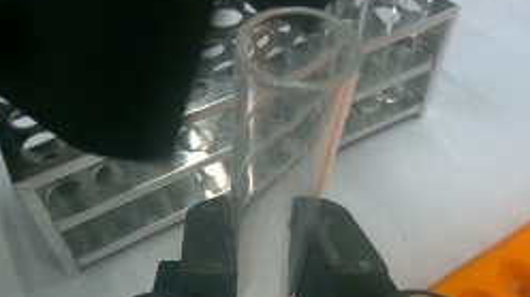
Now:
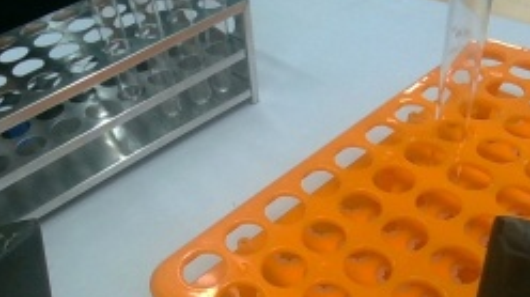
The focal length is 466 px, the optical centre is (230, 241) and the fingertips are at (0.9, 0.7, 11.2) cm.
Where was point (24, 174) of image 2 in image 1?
[196, 172]
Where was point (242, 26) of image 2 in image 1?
[440, 35]
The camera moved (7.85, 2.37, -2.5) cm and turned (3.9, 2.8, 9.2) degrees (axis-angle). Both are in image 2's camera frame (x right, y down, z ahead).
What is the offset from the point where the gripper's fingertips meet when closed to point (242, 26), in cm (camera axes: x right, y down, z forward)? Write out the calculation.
In image 1: (440, 35)
Lens distortion: small
Without the rotation = (440, 35) rotated by (-3.9, -2.8, -9.2) degrees = (377, 48)
Disparity in x = 377 - 242 = 135 px
Pixels from centre = 377 - 230 = 147 px
Depth = (focal length * move right - pixels from centre * move ahead) / disparity = (466 * 7.85 - 147 * (-2.5)) / 135 = (3658.1 - (-367.5)) / 135 = 4025.6 / 135 = 29.8 cm
Right of the camera = (x - centre x) * depth / focal length = (242 - 230) * 29.8 / 466 = 0.8 cm
Down from the camera = (y - centre y) * depth / focal length = (26 - 241) * 29.8 / 466 = -13.7 cm
Offset = (right, down, depth) - fingertips = (0.8, -13.7, 29.8) - (0.9, 0.7, 11.2) = (-0.1, -14.4, 18.6) cm
Between the fingers? no
